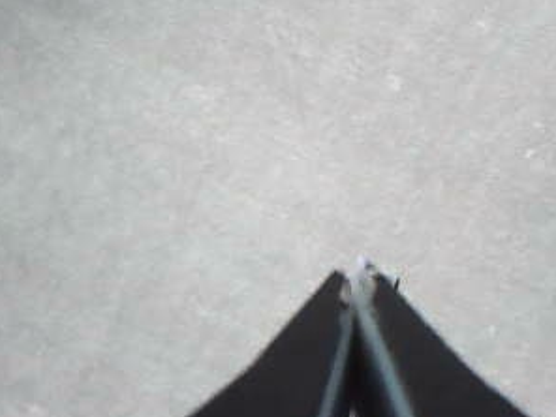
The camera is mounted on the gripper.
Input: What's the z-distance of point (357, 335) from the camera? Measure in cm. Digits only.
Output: 10.9
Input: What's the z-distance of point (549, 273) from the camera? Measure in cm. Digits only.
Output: 38.3
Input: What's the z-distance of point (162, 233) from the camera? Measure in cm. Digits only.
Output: 39.9
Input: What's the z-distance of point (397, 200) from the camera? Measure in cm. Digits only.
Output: 39.4
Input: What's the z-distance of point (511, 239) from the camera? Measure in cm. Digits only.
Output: 38.7
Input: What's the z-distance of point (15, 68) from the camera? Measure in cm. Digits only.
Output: 41.4
